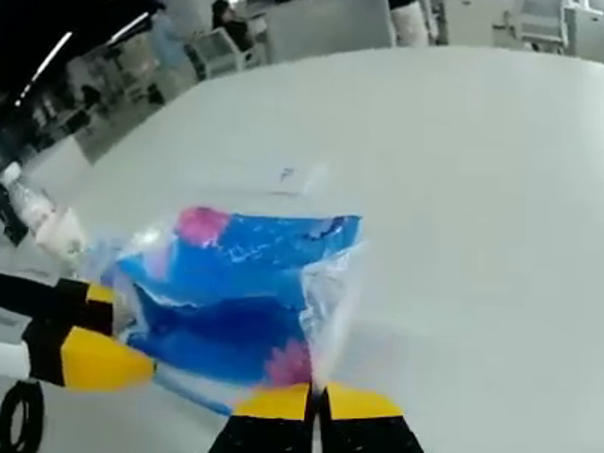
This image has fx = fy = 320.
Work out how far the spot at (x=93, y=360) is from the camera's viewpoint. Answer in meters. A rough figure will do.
0.12
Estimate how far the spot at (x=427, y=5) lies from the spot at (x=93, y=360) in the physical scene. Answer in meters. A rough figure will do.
2.98
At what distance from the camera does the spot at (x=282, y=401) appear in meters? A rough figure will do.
0.09
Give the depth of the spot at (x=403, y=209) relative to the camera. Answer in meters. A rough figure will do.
0.27
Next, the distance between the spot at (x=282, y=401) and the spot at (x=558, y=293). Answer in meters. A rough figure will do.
0.20
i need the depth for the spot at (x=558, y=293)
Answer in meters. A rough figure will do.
0.16
